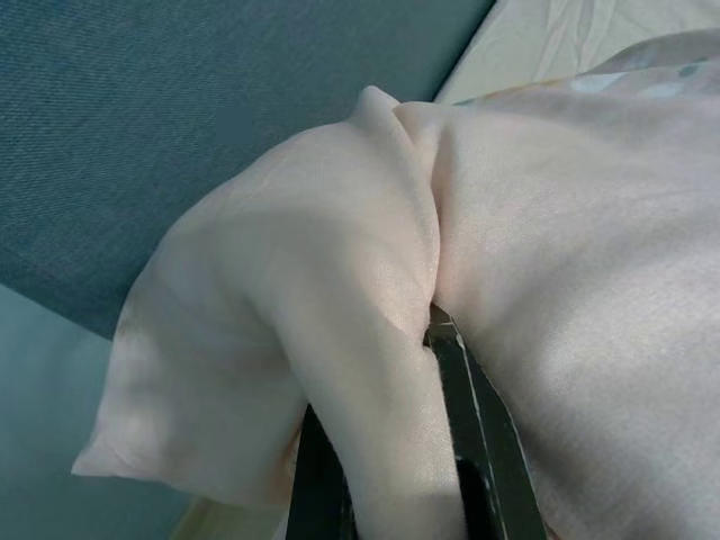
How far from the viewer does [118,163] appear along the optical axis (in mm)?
172

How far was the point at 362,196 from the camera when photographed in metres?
0.100

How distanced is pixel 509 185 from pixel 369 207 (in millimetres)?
36

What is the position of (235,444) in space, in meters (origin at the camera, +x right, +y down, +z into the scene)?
(-0.031, 0.043, 0.112)

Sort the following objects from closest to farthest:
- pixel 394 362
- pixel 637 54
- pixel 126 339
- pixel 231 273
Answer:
pixel 394 362, pixel 231 273, pixel 126 339, pixel 637 54

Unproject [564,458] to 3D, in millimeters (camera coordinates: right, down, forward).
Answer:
(32, 30, 71)

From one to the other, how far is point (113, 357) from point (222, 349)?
0.141 ft

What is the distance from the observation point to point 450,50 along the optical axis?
500mm

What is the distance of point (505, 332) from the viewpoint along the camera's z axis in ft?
0.286

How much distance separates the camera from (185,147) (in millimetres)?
198

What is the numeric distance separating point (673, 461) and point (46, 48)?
0.179m

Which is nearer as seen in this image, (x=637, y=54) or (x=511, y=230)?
(x=511, y=230)

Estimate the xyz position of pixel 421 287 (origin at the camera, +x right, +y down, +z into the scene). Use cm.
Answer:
(1.1, 0.4, 8.8)

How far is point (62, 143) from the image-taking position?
0.489ft

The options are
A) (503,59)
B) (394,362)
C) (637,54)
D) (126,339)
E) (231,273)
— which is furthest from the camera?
(503,59)

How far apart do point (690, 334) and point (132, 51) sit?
0.593 feet

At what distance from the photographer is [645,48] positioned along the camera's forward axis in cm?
18.6

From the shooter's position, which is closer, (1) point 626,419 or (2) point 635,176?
(1) point 626,419

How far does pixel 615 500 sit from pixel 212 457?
9.3 cm

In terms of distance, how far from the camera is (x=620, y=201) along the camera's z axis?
100 millimetres

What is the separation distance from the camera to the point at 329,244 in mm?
80

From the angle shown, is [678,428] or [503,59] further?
[503,59]

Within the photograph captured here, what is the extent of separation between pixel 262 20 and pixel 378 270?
185 millimetres
